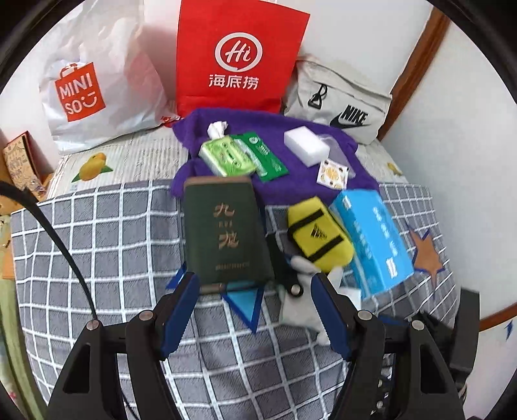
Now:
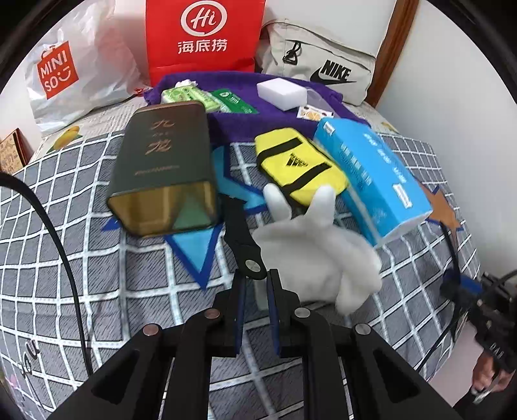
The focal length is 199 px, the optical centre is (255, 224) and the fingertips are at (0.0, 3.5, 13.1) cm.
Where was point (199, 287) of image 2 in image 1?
[251, 331]
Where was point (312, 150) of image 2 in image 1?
[331, 222]
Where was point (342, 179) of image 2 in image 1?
[350, 251]
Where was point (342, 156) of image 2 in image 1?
[353, 229]
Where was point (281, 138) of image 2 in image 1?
[308, 211]
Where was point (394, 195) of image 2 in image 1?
[385, 268]
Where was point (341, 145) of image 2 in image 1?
[354, 221]
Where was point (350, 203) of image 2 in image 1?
[353, 265]
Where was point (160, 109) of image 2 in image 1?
[214, 184]
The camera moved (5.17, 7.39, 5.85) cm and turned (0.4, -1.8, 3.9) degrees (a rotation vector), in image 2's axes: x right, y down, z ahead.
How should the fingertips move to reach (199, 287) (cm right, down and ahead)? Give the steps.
Match in image 1: (251, 331)
Lens distortion: significant, but it mostly cancels in the depth
With the camera's turn undone = (251, 331) rotated by (-0.4, 1.8, -3.9) degrees = (265, 333)
Disparity in x = 265 - 199 = 66 px
Pixels from centre = 265 - 255 = 10 px
Depth = (focal length * move right - pixels from centre * move ahead) / disparity = (199 * 5.17 - 10 * 5.85) / 66 = (1028.83 - 58.5) / 66 = 970.33 / 66 = 14.7 cm
Right of the camera: about -4.4 cm
Down from the camera: about 5.0 cm
From the fingertips = (right, down, depth) - fingertips = (-4.4, 5.0, 14.7) - (0.0, 3.5, 13.1) = (-4.4, 1.5, 1.6) cm
Is that point where the fingertips would close? no
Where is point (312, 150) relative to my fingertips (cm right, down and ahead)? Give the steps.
Match in image 1: (331, 222)
Lens distortion: too large to triangulate
Depth by eye: about 20.7 cm
Right of the camera: about 6.4 cm
Down from the camera: about -8.4 cm
From the fingertips = (right, down, depth) - fingertips = (6.4, -8.4, 20.7) - (0.0, 3.5, 13.1) = (6.4, -11.9, 7.6) cm
Is that point where the fingertips would close? no
